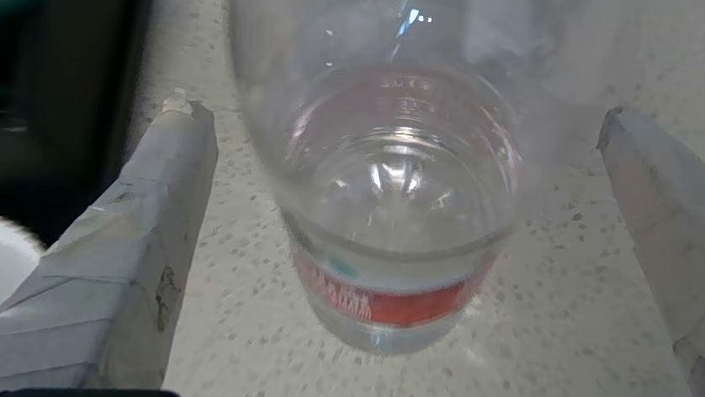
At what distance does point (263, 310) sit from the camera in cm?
20.9

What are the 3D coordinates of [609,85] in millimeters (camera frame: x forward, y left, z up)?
(253, -122, 54)

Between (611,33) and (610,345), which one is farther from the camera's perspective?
(611,33)

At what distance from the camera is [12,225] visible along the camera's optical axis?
0.207m

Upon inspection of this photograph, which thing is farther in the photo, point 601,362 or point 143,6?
point 143,6

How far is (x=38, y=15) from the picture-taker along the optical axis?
0.593ft

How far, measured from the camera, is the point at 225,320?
20.8cm

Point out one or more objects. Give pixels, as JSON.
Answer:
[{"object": "bottle", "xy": [396, 191]}]

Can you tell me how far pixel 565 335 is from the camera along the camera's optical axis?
0.205m

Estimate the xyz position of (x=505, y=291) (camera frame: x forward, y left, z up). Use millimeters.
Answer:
(212, -59, -36)

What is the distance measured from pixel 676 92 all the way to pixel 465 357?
0.534 feet

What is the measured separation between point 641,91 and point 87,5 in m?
0.246

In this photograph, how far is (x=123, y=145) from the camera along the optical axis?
24.0 cm

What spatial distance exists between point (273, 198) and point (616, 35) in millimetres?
187

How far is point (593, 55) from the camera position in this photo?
25.9 cm

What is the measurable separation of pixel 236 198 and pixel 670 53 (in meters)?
0.219

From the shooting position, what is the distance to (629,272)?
0.700 ft
